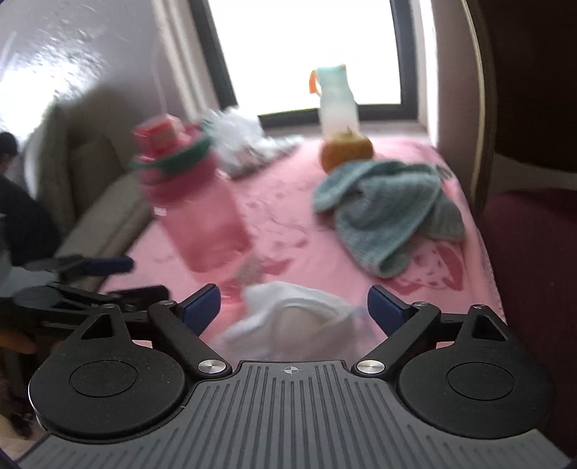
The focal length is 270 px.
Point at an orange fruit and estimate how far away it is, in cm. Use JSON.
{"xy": [346, 151], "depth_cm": 36.1}
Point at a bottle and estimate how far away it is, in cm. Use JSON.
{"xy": [194, 209], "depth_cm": 19.6}
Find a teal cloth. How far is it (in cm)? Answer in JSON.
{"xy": [389, 213], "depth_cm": 26.7}
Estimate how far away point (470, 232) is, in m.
0.276
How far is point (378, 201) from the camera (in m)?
0.269
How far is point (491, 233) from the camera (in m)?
0.275
